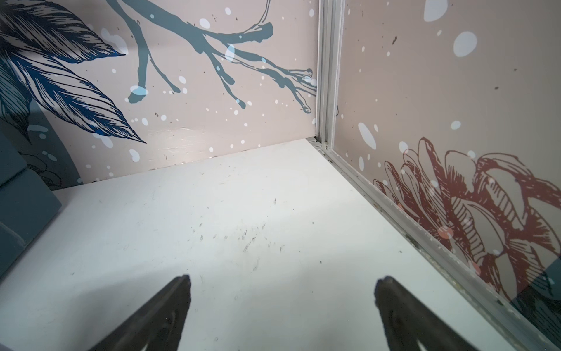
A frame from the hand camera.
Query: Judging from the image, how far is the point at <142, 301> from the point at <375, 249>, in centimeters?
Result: 27.0 cm
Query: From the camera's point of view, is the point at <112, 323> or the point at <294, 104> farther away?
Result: the point at <294, 104>
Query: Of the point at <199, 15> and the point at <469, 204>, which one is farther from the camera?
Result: the point at <199, 15>
